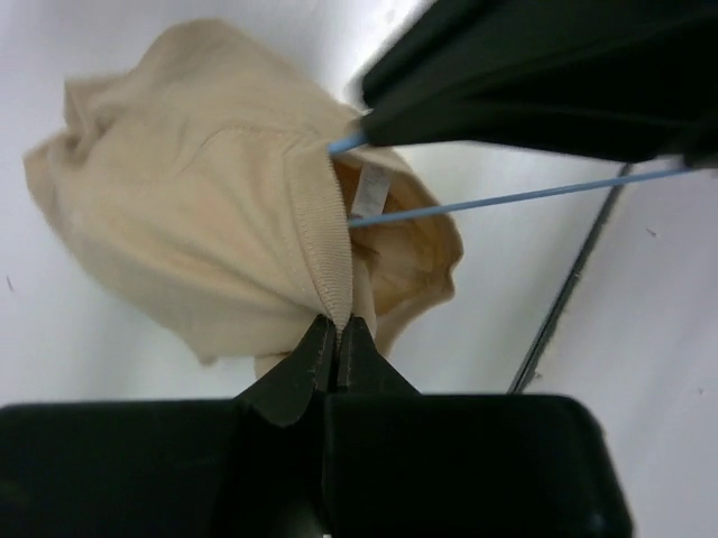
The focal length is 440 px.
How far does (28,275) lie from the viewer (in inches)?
15.81

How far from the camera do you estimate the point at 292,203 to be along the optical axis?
5.73 inches

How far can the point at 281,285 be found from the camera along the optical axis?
0.482 feet

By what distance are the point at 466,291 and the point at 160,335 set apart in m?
0.287

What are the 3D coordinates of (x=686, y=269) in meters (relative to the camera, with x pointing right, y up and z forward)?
(0.296, 0.000, 0.398)

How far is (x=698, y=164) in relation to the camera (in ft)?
0.343

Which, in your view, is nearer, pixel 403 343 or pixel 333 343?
pixel 333 343

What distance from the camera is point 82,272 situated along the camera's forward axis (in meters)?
0.401

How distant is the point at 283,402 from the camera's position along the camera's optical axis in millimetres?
75

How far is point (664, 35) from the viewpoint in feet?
0.274

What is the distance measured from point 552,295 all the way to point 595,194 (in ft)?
0.324

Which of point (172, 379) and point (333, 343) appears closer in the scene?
point (333, 343)

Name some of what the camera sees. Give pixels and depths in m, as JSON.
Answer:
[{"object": "t-shirt", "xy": [191, 224], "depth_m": 0.164}]

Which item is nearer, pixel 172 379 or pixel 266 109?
pixel 266 109

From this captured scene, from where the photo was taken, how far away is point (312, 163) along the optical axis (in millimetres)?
153

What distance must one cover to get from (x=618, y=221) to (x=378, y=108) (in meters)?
0.361

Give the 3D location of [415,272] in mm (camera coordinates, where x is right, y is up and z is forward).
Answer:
(35, -2, 297)

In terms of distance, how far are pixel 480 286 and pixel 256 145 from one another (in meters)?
0.286
